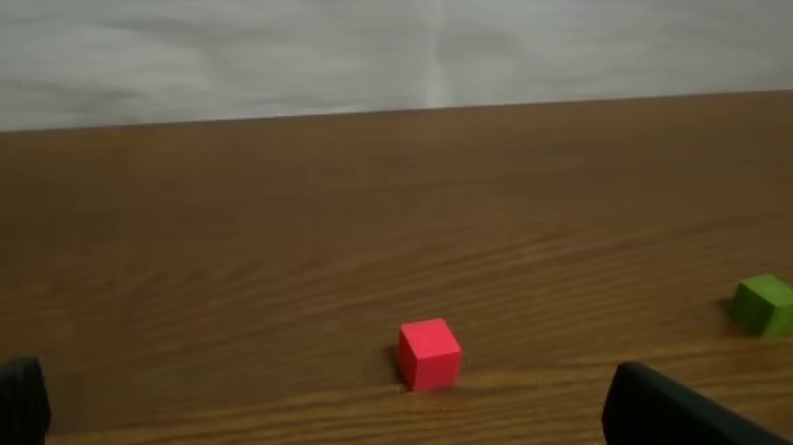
Operator: Trading the positions of the red cube at (428, 345) and the green cube at (770, 304), which of them, the red cube at (428, 345) or the green cube at (770, 304), moves to the left?
A) the red cube
B) the green cube
Robot: B
Operator: Which one, the red cube at (428, 345) or the green cube at (770, 304), is not the leftmost of the two?
A) the red cube
B) the green cube
Robot: B
